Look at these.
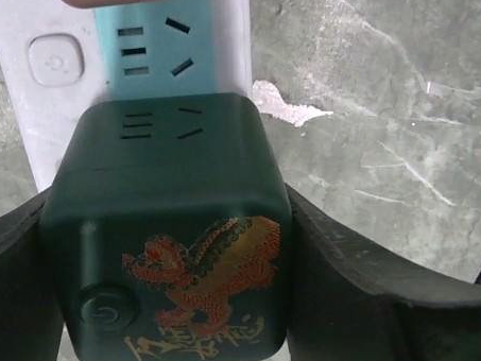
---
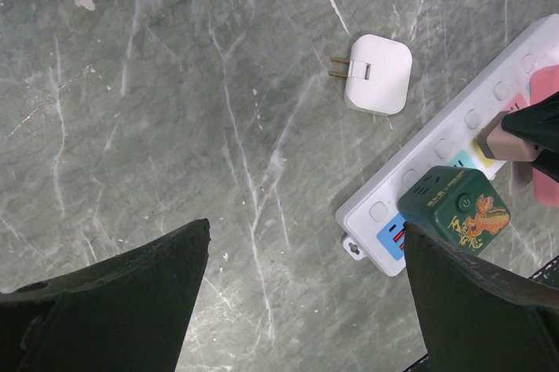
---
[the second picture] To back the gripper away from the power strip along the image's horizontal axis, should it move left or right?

Left

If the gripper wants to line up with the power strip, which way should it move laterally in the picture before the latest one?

Left

